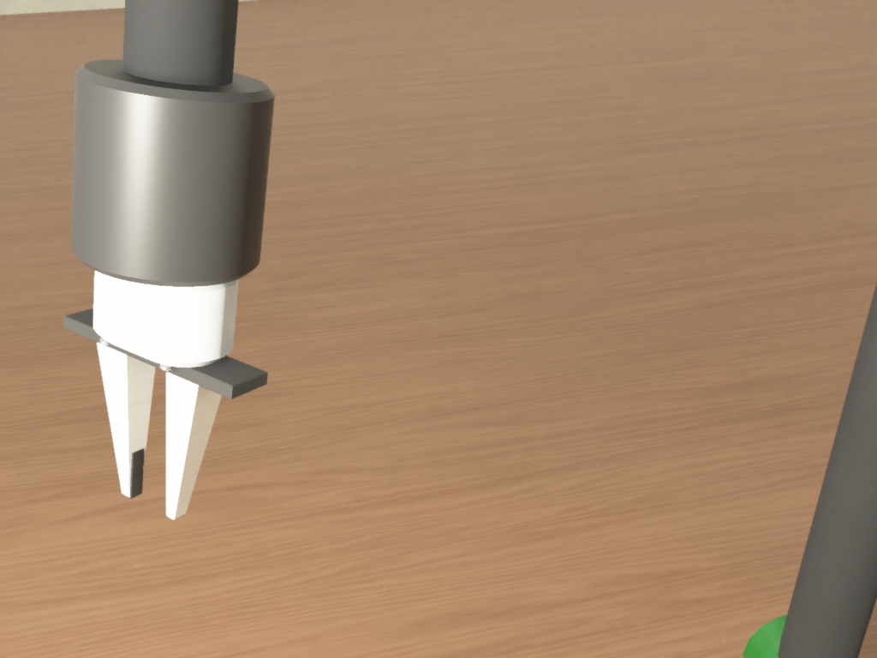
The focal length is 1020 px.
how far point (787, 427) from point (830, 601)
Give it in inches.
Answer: It's about 19.5 inches.
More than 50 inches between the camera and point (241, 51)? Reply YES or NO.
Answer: YES
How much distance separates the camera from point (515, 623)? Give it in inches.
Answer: Looks like 30.4 inches.
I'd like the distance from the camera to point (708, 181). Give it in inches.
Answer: Estimated at 65.4 inches.
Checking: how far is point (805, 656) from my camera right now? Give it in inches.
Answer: I'd say 21.9 inches.
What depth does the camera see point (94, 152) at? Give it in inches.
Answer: Point (94, 152) sits about 14.5 inches away.
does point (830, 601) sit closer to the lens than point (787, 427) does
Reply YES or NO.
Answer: YES
